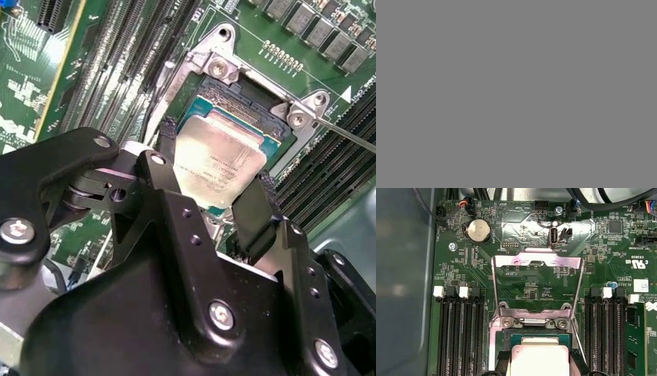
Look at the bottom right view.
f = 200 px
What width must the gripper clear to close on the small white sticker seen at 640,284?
Roughly 13 millimetres.
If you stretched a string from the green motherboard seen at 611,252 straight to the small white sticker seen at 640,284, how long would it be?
Roughly 38 millimetres.
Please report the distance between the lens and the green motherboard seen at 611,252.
Roughly 183 millimetres.
